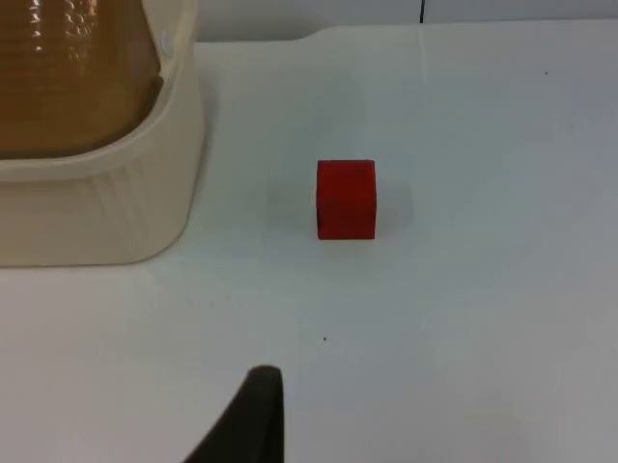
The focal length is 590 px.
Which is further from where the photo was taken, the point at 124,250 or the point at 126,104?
the point at 124,250

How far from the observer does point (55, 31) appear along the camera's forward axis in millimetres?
363

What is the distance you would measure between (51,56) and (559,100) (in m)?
0.490

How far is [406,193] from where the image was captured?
535mm

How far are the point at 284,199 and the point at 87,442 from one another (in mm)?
259

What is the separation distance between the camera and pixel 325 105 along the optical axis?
634mm

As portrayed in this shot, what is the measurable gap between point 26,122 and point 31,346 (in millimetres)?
172

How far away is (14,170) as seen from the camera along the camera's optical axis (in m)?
0.377

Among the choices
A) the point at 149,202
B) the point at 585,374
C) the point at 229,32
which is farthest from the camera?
the point at 229,32

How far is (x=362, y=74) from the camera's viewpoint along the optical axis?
0.670 meters

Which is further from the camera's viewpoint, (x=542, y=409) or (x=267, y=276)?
(x=267, y=276)

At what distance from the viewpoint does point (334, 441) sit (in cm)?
38.2

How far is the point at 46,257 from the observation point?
0.479 m

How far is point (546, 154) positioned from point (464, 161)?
7.6 cm

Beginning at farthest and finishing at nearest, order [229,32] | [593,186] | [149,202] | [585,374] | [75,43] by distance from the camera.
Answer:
[229,32]
[593,186]
[149,202]
[585,374]
[75,43]

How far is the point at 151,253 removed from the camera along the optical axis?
1.608 ft

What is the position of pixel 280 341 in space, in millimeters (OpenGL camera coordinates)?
(-20, -69, -434)

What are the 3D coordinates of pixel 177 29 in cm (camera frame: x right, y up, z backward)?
(-10.9, 18.3, -49.6)

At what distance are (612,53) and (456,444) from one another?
52.0 cm

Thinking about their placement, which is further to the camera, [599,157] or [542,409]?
[599,157]

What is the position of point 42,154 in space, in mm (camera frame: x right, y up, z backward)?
(-171, 60, -383)

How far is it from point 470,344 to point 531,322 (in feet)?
0.166

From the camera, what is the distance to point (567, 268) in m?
0.467
